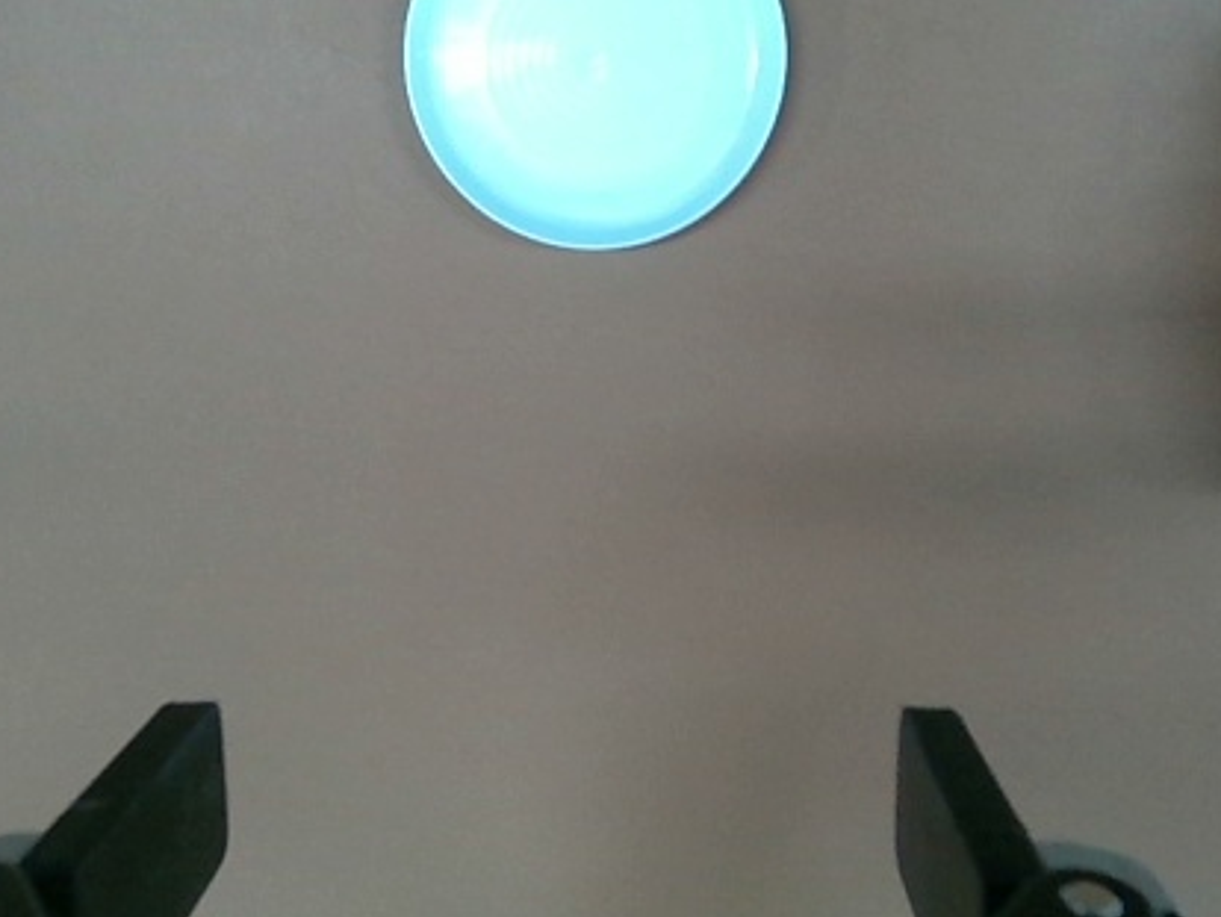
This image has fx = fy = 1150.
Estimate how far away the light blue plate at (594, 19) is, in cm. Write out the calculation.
Actual span: about 18.6 cm
Edges: (405, 54), (785, 54)
Apparent span = 785 - 405 = 380 px
Distance from the camera = focal length * actual span / apparent span = 1150 * 18.6 / 380 = 56.3 cm
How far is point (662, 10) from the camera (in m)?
0.563
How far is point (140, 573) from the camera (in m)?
0.621
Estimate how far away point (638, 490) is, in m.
0.607
